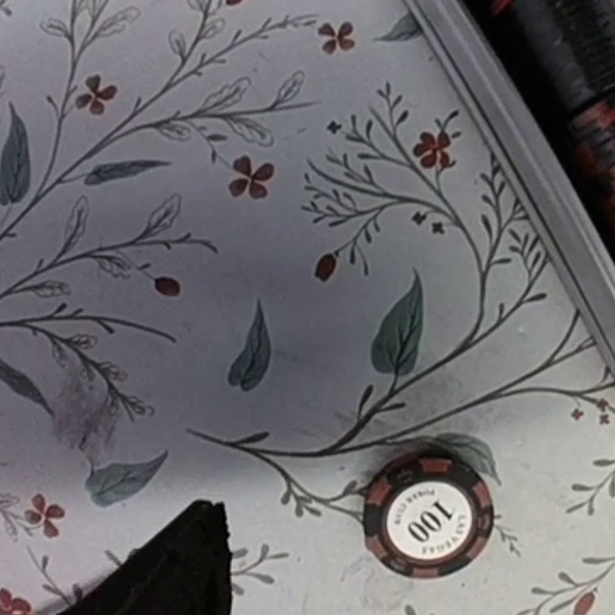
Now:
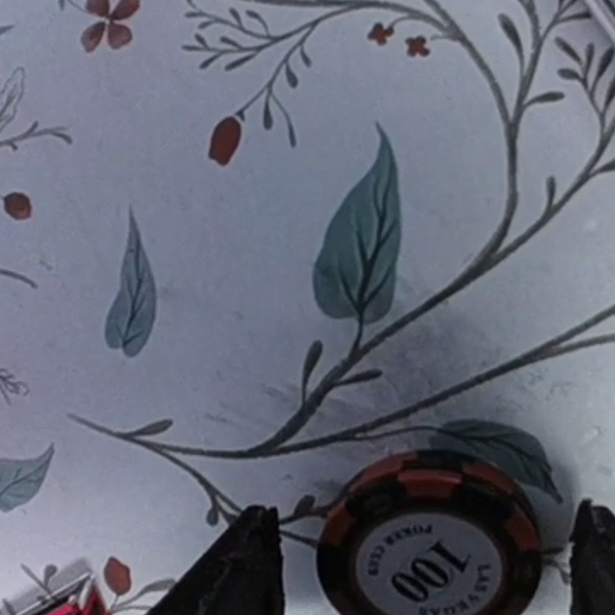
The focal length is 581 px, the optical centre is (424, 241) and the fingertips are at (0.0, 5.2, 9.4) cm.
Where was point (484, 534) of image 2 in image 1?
[463, 495]
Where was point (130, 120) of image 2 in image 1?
[263, 245]
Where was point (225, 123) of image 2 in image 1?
[326, 257]
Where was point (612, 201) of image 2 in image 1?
[532, 317]
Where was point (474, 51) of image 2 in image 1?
[467, 233]
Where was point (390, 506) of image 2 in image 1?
[412, 477]
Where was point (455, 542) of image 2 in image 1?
[447, 500]
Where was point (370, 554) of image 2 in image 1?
[397, 509]
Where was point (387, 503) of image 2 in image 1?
[411, 475]
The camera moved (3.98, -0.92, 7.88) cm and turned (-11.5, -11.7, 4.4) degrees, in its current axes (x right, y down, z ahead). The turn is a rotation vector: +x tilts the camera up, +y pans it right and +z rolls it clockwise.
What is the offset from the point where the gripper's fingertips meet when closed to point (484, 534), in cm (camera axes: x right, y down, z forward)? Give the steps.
Same point in image 1: (463, 495)
Lens distortion: large, but it mostly cancels out here
With the camera's turn undone = (463, 495) rotated by (11.5, 11.7, -4.4) degrees = (594, 364)
Disparity in y = 364 - 534 = -170 px
Pixels from centre = 364 - 241 = 123 px
Depth = (focal length * move down - pixels from centre * move ahead) / disparity = (581 * (-0.92) - 123 * 7.88) / (-170) = (-534.52 - 969.24) / (-170) = -1503.76 / (-170) = 8.8 cm
Right of the camera ~ 1.0 cm
Down from the camera ~ 4.9 cm
Offset = (right, down, depth) - fingertips = (1.0, 4.9, 8.8) - (0.0, 5.2, 9.4) = (1.0, -0.3, -0.6) cm
Between the fingers? yes
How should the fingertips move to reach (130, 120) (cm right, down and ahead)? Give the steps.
Same point in image 1: (263, 245)
Lens distortion: too large to triangulate
Depth by eye ~ 9.6 cm
Right of the camera ~ -5.4 cm
Down from the camera ~ -2.2 cm
Offset = (right, down, depth) - fingertips = (-5.4, -2.2, 9.6) - (0.0, 5.2, 9.4) = (-5.4, -7.4, 0.2) cm
Between the fingers? no
